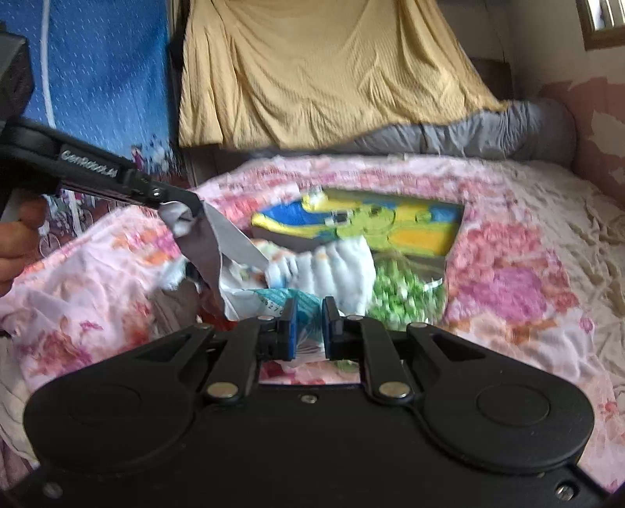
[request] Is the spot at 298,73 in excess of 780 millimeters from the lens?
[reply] yep
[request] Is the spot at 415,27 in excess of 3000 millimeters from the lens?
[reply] nope
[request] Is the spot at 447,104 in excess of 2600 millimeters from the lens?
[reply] nope
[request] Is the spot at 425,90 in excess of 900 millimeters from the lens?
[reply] yep
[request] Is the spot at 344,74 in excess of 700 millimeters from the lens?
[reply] yep
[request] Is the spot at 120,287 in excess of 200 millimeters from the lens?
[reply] yep
